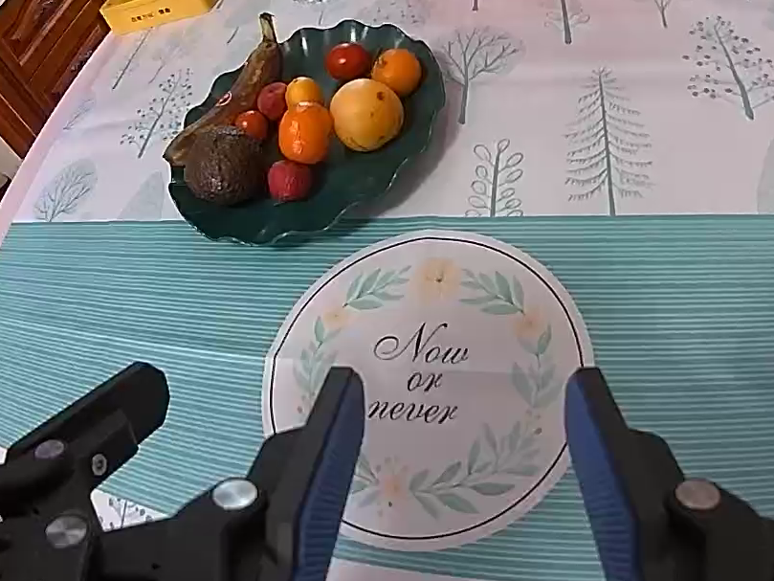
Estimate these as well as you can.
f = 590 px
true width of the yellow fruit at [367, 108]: 0.05 metres.
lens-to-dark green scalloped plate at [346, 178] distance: 0.43 metres.
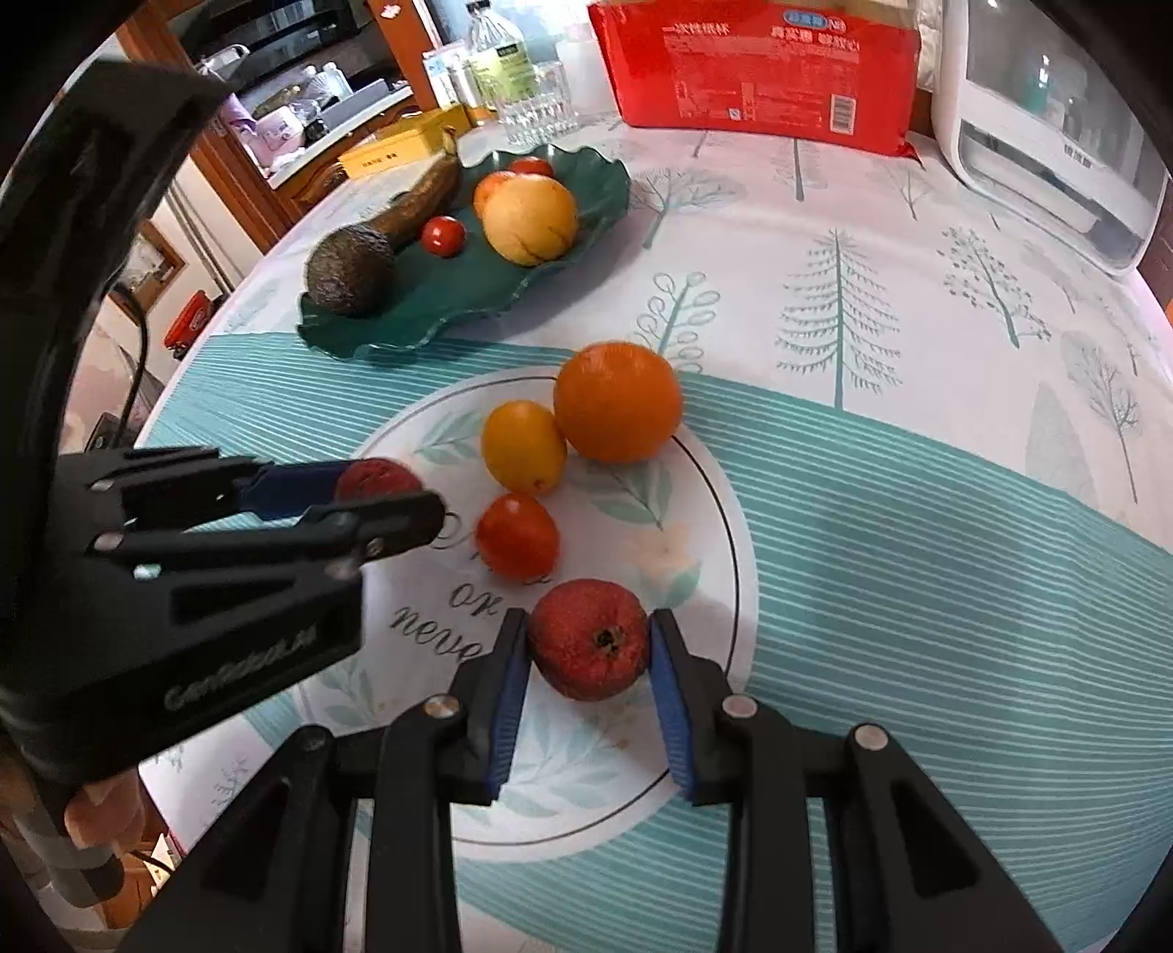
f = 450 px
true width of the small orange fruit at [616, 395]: 0.04 metres.
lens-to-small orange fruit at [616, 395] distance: 0.14 metres.
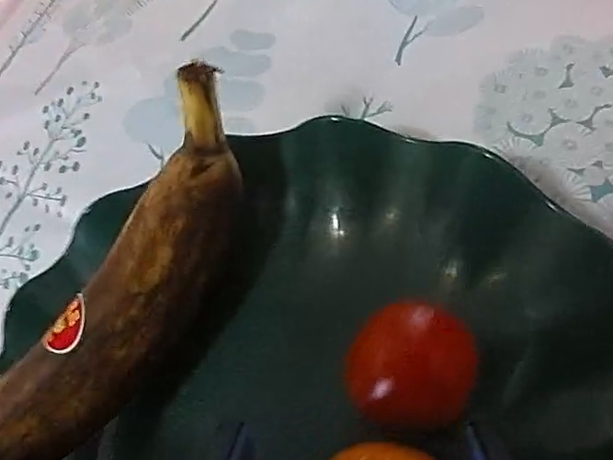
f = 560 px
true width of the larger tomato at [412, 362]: 0.03 metres.
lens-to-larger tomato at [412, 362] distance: 0.13 metres.
